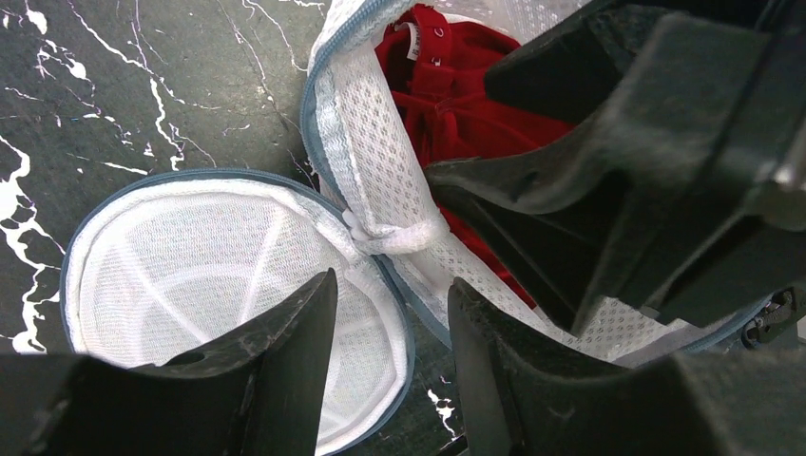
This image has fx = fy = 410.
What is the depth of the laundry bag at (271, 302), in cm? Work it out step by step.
True span ≈ 15.4 cm
Edges: (83, 223), (413, 363)
Span in the image = sqrt((413 - 83)^2 + (363 - 223)^2) = 358 px
Depth = focal length * true span / span in the image = 410 * 15.4 / 358 = 17.6 cm
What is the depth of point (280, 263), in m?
0.164
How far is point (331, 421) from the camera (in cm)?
20.4
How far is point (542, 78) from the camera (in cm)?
15.0
